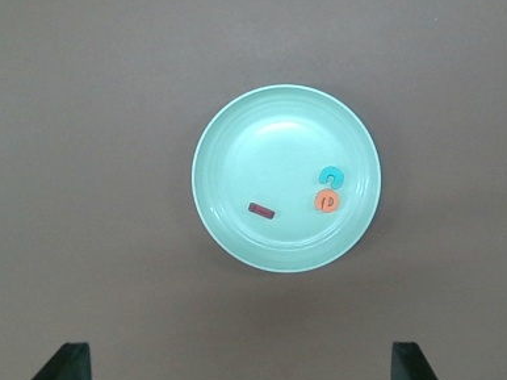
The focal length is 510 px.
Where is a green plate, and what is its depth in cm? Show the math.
Pixel: (284, 145)
Edge pixels: (192, 178), (380, 178)
Size in the image = 380 - 192 = 188 px
Real size ≈ 19.7 cm
Depth = focal length · real size / size in the image = 510 · 19.7 / 188 = 53.4 cm
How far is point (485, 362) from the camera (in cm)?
56.4
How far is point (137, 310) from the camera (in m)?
0.577
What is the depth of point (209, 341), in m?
0.576
